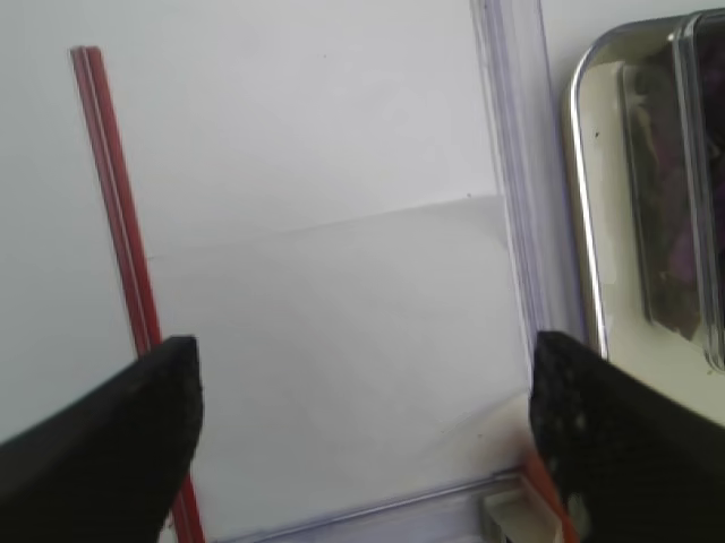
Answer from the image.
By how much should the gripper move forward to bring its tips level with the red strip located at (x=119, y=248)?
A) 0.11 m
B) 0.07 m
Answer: A
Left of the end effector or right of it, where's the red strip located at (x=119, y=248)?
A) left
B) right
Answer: A
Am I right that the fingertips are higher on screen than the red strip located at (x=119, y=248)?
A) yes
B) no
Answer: B
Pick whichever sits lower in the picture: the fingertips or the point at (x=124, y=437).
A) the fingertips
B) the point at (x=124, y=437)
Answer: B
